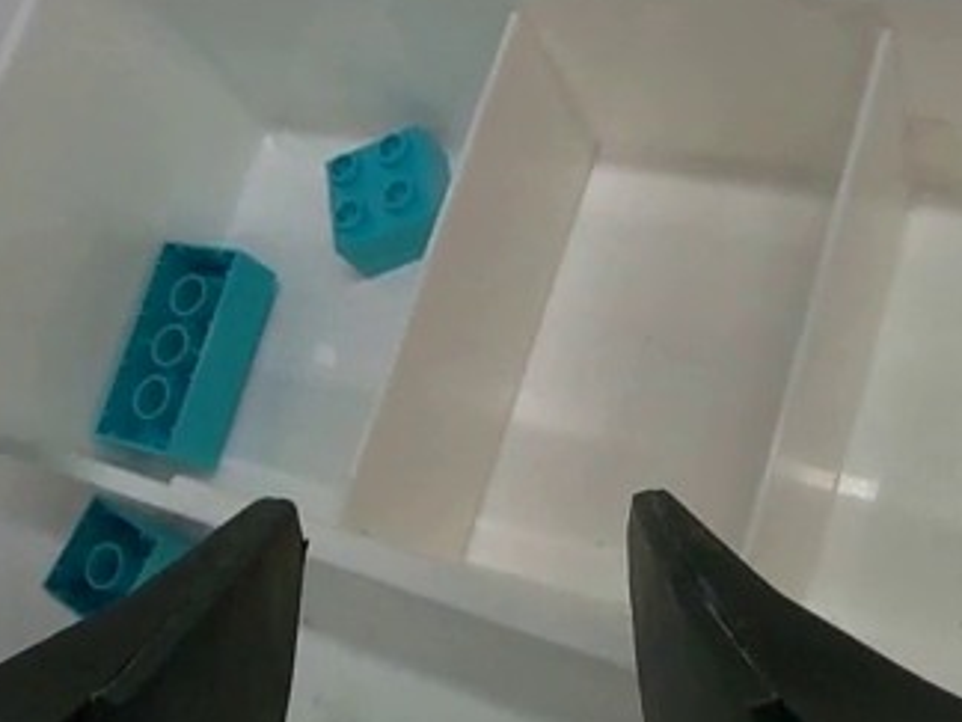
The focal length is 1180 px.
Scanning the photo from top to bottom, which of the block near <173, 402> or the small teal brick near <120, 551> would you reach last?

the small teal brick

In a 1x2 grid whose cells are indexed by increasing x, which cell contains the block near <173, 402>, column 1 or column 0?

column 0

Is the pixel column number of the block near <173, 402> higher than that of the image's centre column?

no

